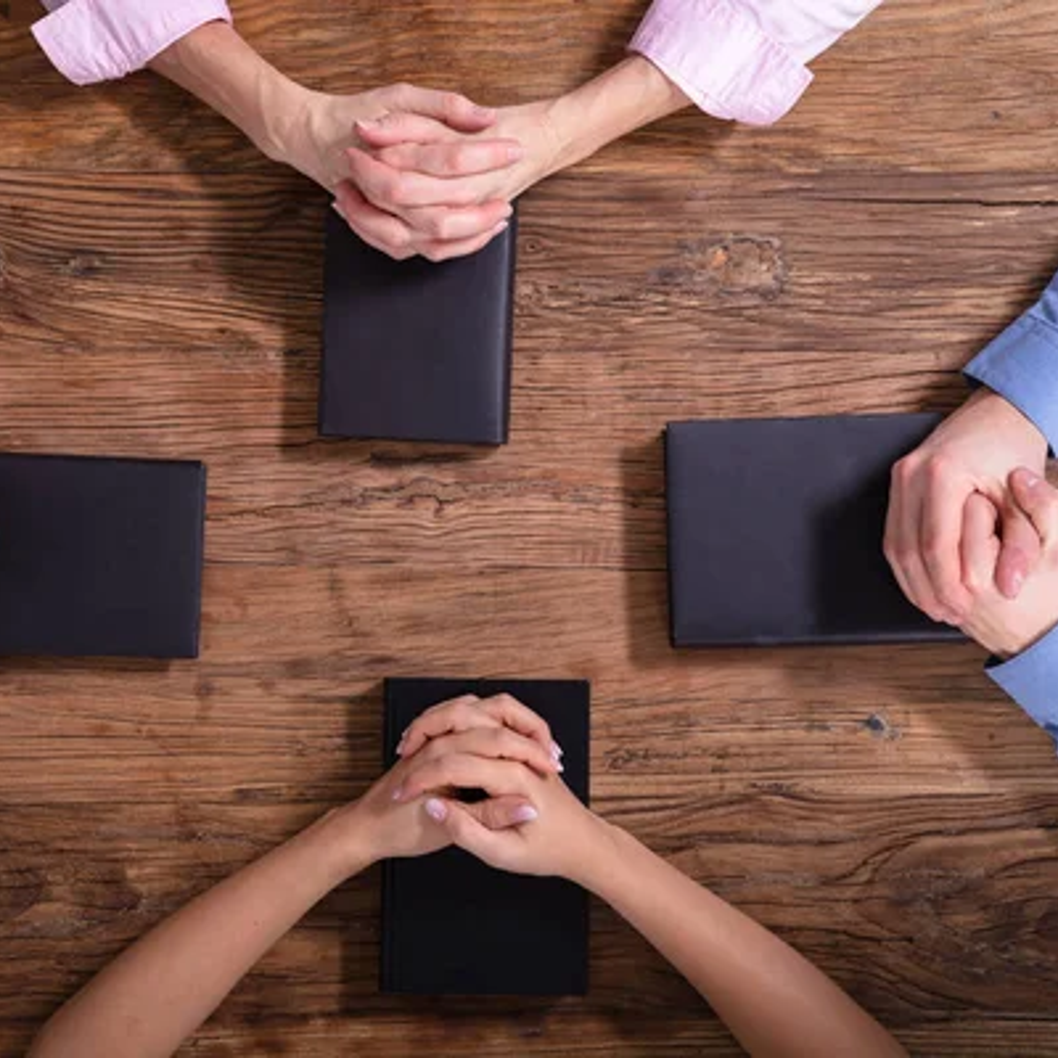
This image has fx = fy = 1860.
the black notebook at pixel column 477, row 897 estimated length: 0.7 feet
width across the black notebook at pixel column 477, row 897: 0.4 feet
